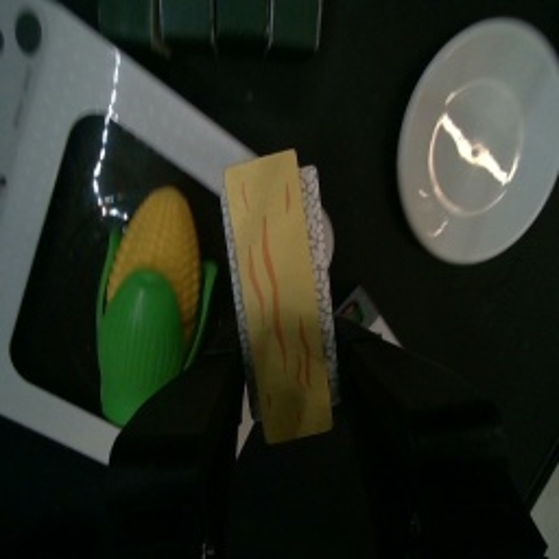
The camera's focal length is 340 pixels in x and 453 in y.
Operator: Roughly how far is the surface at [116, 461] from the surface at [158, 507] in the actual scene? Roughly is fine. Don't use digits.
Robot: one centimetre
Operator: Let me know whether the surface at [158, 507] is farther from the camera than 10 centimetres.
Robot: no
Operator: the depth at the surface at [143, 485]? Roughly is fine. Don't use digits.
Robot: seven centimetres
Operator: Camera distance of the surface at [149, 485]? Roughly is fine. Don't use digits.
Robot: seven centimetres
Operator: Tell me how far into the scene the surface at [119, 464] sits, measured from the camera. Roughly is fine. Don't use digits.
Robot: seven centimetres
